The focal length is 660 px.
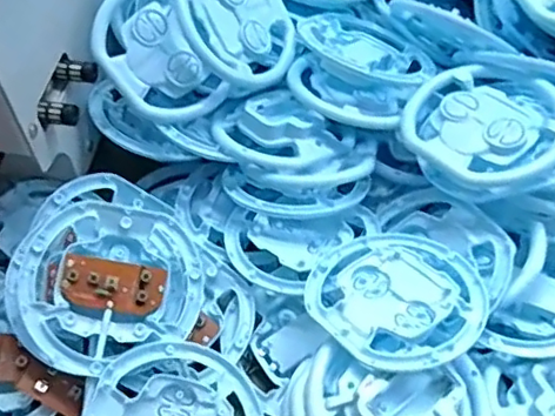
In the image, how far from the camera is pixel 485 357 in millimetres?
419

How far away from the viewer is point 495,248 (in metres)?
0.42

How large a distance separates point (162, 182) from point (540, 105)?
0.915 feet

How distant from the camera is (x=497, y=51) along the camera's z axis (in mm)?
468

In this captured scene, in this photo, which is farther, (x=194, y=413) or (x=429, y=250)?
(x=429, y=250)

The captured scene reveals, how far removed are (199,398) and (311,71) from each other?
0.26 meters

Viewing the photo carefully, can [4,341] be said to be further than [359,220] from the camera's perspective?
No

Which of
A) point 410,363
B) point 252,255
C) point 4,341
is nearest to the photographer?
point 410,363

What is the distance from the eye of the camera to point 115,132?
1.596 feet

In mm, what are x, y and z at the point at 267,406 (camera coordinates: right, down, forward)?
(-6, 122, 407)

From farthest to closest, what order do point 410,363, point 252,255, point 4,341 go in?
point 252,255 → point 4,341 → point 410,363

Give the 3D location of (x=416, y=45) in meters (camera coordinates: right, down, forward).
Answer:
(0.113, -0.132, 0.538)

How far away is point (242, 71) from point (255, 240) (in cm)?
12.1

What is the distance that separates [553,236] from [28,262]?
33.1cm

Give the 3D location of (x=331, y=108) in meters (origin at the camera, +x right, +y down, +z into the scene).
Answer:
(0.038, -0.070, 0.466)

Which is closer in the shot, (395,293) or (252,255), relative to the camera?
(395,293)

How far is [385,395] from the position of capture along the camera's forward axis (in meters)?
0.36

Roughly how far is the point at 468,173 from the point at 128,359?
0.781 feet

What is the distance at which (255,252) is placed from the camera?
1.512ft

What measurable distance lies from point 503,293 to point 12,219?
34.3cm

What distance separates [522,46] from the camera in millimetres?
517

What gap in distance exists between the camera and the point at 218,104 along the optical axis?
1.582 ft

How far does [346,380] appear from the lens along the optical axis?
0.37m
